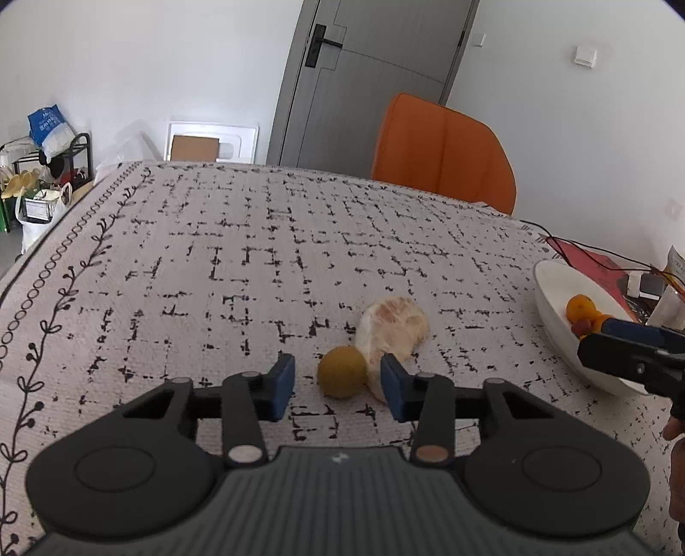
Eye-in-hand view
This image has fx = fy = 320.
Along the camera's viewing axis, the spot at (418, 344) is 8.5 in out.
Straight-line distance, the spot at (69, 344) to the spot at (174, 233): 5.4 in.
The distance between the camera and the spot at (174, 233) comes out to 9.6 in.
From the viewpoint of this photo, the spot at (69, 344) is 5.2 in away.
The straight-line distance between the spot at (418, 344) and the spot at (415, 475) is 6.6 in.
The image puts the spot at (529, 410) at a depth of 2.9 in.
Checking the spot at (415, 475) against the spot at (493, 217), the farther from the camera turns out to be the spot at (493, 217).
In camera coordinates, the spot at (469, 110) has a depth of 53.2 in.
